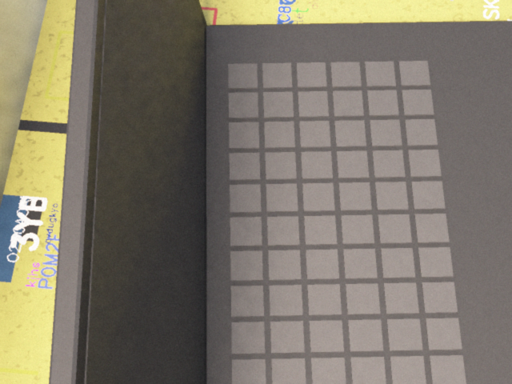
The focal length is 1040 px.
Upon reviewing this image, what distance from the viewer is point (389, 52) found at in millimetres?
584

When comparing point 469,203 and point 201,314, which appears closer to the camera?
point 201,314

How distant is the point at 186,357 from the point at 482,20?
11.19 inches

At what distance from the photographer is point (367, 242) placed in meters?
0.528

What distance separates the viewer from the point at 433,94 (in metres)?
0.571

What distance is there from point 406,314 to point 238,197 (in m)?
0.104

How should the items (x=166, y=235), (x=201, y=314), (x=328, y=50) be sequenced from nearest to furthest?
(x=166, y=235)
(x=201, y=314)
(x=328, y=50)

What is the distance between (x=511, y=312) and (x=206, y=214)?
16.0cm

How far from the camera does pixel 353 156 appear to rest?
1.810 feet

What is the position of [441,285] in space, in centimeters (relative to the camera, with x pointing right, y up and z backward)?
(9.2, -4.6, -51.8)

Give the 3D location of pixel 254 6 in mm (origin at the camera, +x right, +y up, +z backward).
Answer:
(-1, 109, -613)

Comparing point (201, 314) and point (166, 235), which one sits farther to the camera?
point (201, 314)

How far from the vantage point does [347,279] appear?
1.707ft

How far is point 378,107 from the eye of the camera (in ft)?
1.857

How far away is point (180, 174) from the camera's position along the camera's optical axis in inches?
18.69

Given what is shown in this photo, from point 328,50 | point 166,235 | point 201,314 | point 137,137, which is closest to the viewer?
point 137,137

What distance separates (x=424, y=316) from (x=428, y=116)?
116 millimetres

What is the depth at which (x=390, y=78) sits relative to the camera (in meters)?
0.575

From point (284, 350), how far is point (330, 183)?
94 millimetres

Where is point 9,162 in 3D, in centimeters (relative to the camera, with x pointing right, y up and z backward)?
(-13.3, 1.6, -56.1)

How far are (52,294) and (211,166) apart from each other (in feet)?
0.346

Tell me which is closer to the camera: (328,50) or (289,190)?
(289,190)

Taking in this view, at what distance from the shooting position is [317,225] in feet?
1.748
